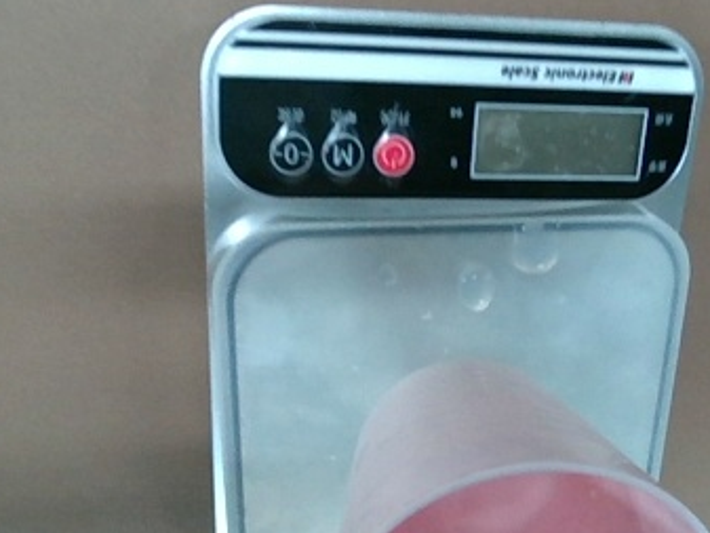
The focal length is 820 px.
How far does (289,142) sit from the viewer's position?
9.10 inches

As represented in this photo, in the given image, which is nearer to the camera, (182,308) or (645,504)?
(645,504)

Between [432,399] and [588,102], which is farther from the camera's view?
[588,102]

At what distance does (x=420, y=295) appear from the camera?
238 mm

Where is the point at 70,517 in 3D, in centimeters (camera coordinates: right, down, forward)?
(-9.7, 8.6, 27.8)

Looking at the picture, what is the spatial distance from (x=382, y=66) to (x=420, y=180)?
34mm

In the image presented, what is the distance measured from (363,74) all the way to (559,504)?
5.00 inches

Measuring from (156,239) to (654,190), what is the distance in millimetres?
157

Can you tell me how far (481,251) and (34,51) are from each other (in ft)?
0.451

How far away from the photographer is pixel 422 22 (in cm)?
22.9

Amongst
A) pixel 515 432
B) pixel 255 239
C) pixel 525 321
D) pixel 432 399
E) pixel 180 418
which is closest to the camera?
pixel 515 432

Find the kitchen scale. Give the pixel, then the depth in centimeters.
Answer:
(451, 133), 23.8 centimeters

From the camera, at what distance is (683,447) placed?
313mm

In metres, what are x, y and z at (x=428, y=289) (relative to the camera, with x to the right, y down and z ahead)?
(0.022, 0.007, 0.238)

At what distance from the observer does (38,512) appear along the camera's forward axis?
276 mm

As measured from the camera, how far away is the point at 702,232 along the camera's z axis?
0.933 ft

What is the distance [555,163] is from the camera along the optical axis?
0.814 ft

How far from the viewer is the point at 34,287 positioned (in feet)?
0.829
